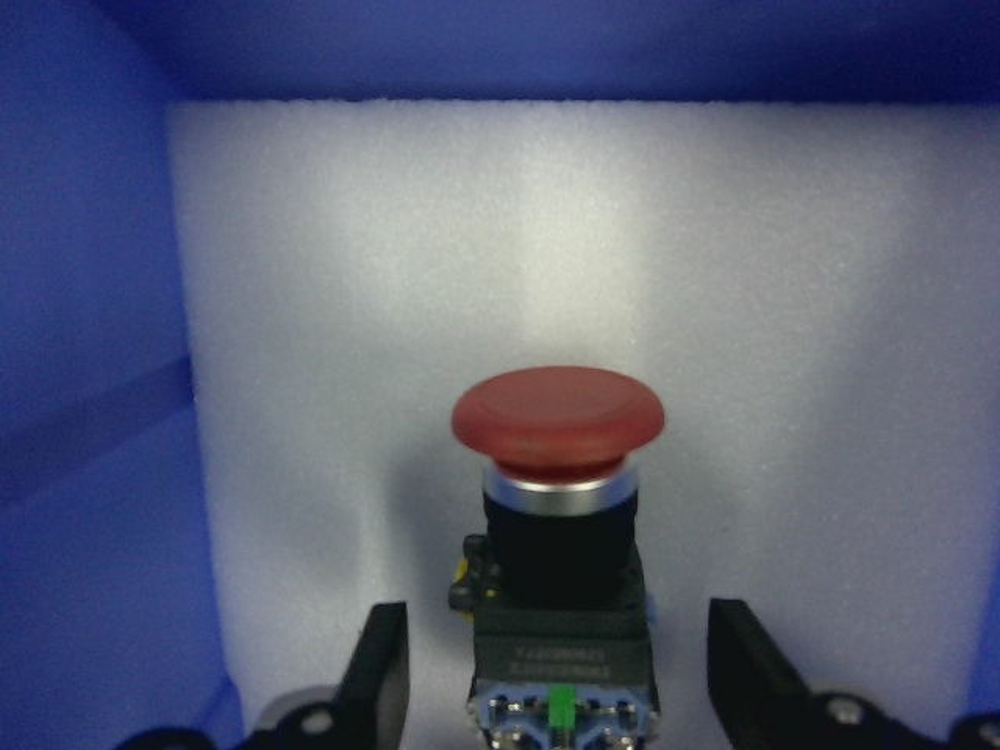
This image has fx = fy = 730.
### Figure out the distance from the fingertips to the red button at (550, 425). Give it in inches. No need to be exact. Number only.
2

